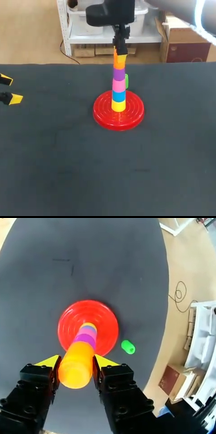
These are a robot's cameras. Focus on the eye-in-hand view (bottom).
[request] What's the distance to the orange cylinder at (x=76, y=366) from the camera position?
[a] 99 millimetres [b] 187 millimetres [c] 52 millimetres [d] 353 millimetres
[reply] [a]
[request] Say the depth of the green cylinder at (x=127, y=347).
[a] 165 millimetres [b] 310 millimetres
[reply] [b]
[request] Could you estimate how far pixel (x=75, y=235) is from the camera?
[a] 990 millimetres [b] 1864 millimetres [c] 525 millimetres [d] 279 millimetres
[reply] [d]
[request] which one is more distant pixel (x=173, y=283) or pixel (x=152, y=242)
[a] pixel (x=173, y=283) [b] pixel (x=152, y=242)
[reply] [a]
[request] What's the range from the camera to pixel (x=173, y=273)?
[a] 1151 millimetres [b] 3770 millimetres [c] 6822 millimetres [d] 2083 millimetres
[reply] [a]
